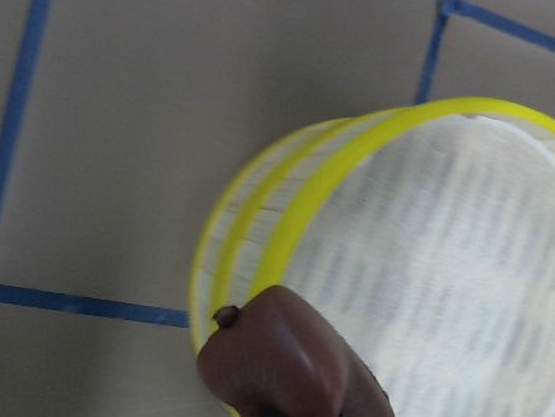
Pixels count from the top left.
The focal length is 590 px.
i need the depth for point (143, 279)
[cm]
35.3 centimetres

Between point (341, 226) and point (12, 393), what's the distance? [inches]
8.3 inches

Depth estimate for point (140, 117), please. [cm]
34.7 centimetres

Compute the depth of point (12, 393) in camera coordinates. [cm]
32.7 centimetres

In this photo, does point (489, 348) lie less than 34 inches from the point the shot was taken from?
yep

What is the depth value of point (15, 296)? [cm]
32.5 centimetres

